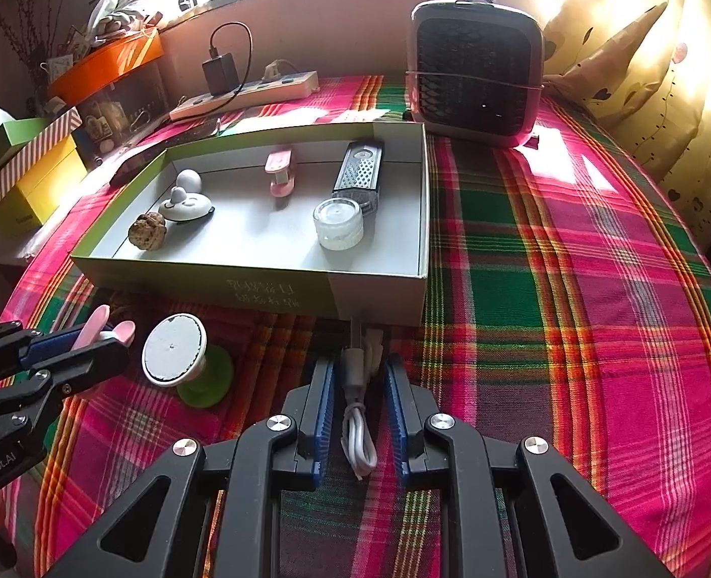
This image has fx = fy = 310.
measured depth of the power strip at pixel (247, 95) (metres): 0.378
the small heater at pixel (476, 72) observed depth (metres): 0.190
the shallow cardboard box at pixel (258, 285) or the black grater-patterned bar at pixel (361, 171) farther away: black grater-patterned bar
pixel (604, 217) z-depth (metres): 0.179
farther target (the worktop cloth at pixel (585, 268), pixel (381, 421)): worktop cloth at pixel (585, 268)
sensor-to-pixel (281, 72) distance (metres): 0.403
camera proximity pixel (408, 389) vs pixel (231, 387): pixel (408, 389)
